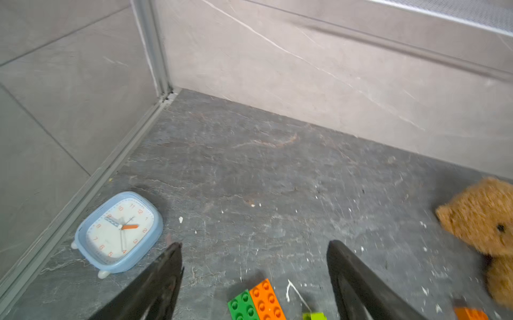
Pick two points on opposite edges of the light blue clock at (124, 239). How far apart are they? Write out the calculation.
True size: about 9.5 cm
Opposite edges: (96, 208), (140, 258)
Size in pixels = sqrt((140 - 96)^2 + (258 - 208)^2) = 67 px
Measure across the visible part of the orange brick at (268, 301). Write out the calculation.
True size: about 3.1 cm
Opposite edges: (255, 307), (277, 298)
Size in pixels = sqrt((277 - 255)^2 + (307 - 298)^2) = 24 px
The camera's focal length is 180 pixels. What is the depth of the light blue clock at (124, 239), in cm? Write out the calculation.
Distance from the camera = focal length * true size / size in pixels = 180 * 9.5 / 67 = 25.5 cm
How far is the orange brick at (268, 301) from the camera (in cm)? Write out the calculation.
Distance from the camera = focal length * true size / size in pixels = 180 * 3.1 / 24 = 23.2 cm
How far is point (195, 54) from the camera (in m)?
0.451
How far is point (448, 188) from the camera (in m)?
0.461
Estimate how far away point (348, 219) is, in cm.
36.4
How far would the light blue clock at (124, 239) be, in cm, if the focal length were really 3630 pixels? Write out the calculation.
Distance from the camera = focal length * true size / size in pixels = 3630 * 9.5 / 67 = 514.7 cm
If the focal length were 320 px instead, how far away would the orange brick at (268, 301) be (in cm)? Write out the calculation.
Distance from the camera = focal length * true size / size in pixels = 320 * 3.1 / 24 = 41.3 cm
